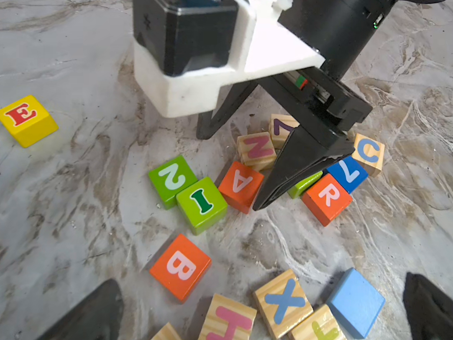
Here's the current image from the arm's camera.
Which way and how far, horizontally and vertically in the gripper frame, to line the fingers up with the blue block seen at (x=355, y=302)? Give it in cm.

right: 6.2 cm / down: 9.8 cm

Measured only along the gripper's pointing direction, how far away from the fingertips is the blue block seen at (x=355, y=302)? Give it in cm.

about 6.2 cm

